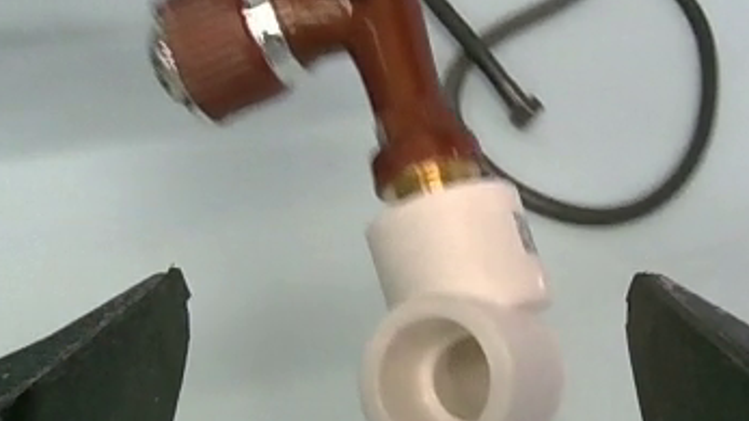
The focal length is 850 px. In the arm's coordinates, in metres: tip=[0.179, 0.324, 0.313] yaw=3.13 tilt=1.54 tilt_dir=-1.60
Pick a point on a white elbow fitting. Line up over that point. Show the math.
White elbow fitting: pixel (462, 357)
Where the gripper would land: (355, 380)
Error right in the image ≈ 0.023 m
Error up in the image ≈ 0.006 m
Image right, in the arm's axes = (cos(yaw), sin(yaw)) = (cos(3.13), sin(3.13)) = (-1.000, 0.012)
Image up, in the arm's axes = (-sin(yaw), cos(yaw)) = (-0.012, -1.000)
Move = error right × image right + error up × image up = 0.023 × (-1.000, 0.012) + 0.006 × (-0.012, -1.000) = (-0.023, -0.006) m
Goal = tip + move = (0.179, 0.324) + (-0.023, -0.006) = (0.156, 0.318) m
Length of the move = √((-0.023)² + (-0.006)²) = 0.024 m
Already lined up (within 0.02 m)? 0.024 ≥ 0.02, so no
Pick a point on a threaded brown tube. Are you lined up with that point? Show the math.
Threaded brown tube: pixel (372, 26)
Where the gripper would land: (355, 380)
Error right in the image ≈ -0.004 m
Error up in the image ≈ 0.087 m
Image right, in the arm's axes = (cos(yaw), sin(yaw)) = (cos(3.13), sin(3.13)) = (-1.000, 0.012)
Image up, in the arm's axes = (-sin(yaw), cos(yaw)) = (-0.012, -1.000)
Move = error right × image right + error up × image up = -0.004 × (-1.000, 0.012) + 0.087 × (-0.012, -1.000) = (0.003, -0.087) m
Goal = tip + move = (0.179, 0.324) + (0.003, -0.087) = (0.182, 0.237) m
Length of the move = √(0.003² + (-0.087)²) = 0.087 m
Lined up (within 0.02 m)? 0.087 ≥ 0.02, so no
